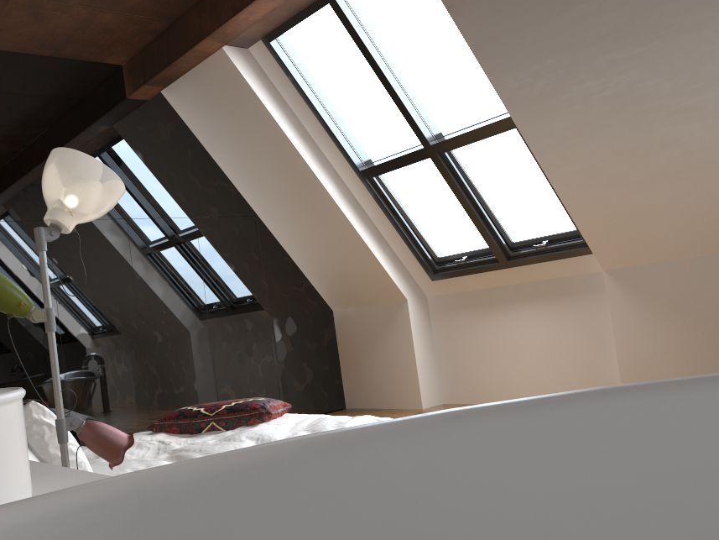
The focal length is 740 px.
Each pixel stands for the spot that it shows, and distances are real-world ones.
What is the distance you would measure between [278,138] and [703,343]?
3.58 m

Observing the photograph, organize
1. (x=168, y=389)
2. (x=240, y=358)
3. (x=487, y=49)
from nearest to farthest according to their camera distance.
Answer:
(x=487, y=49)
(x=168, y=389)
(x=240, y=358)

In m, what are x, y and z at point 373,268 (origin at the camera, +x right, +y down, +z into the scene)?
(0.13, -0.02, 6.76)

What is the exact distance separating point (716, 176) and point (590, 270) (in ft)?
4.75

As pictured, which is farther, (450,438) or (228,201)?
(228,201)

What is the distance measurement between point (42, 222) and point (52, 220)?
3.85 meters

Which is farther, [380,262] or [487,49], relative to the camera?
[380,262]

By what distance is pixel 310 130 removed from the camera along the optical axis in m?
6.28

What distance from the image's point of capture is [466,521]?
21 centimetres

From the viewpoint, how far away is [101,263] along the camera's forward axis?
6.10m

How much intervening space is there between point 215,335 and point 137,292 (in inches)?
32.6

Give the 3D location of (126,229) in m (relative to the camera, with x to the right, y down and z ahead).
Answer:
(-1.98, -0.34, 6.28)

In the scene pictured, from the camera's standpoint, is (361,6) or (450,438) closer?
(450,438)

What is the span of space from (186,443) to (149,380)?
249cm

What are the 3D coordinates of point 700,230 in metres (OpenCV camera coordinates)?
(2.12, -0.24, 4.68)

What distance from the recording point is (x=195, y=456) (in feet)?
10.7

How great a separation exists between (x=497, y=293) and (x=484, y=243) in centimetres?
47

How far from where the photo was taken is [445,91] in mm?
5343

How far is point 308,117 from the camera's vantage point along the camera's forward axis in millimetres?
6198

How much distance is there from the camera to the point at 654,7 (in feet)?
12.8

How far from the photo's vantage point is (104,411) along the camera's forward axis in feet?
19.5

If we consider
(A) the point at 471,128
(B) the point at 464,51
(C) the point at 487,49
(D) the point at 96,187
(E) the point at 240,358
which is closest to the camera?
(D) the point at 96,187

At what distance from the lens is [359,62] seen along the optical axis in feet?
18.3
